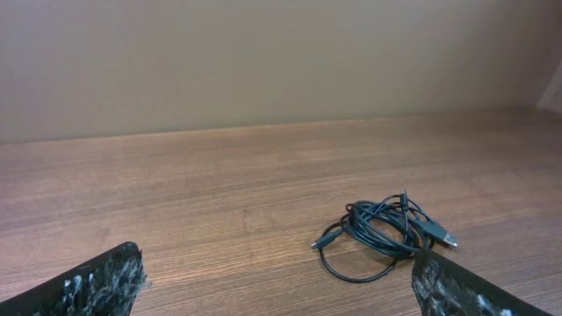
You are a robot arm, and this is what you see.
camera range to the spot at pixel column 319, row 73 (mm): 637
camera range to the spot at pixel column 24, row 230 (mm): 336
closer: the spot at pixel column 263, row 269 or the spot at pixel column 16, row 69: spot at pixel column 263, row 269
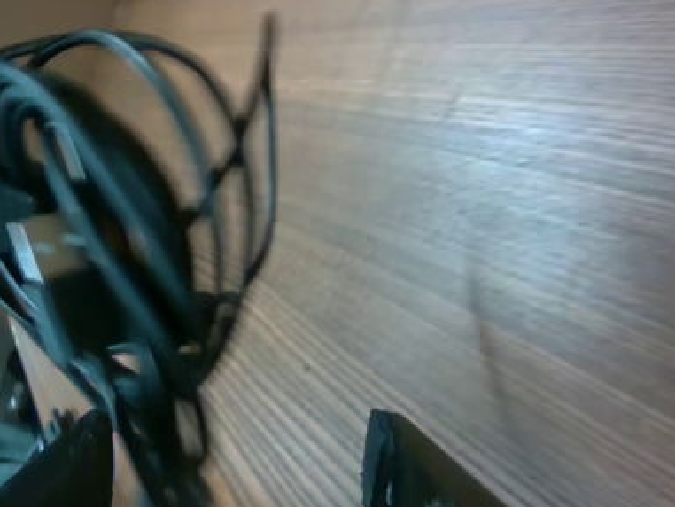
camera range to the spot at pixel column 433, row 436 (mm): 255
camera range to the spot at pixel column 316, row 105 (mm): 374
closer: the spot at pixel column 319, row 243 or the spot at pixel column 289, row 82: spot at pixel column 319, row 243
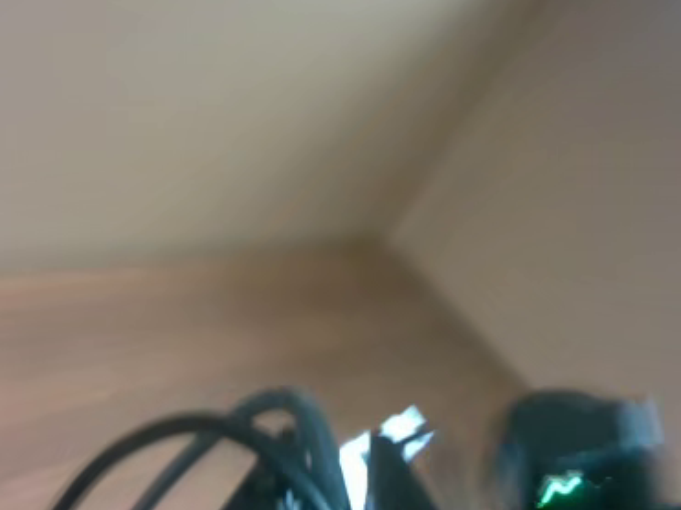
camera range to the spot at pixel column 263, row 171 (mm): 796
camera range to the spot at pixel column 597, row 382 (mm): 928
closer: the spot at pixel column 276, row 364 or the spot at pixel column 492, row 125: spot at pixel column 276, row 364
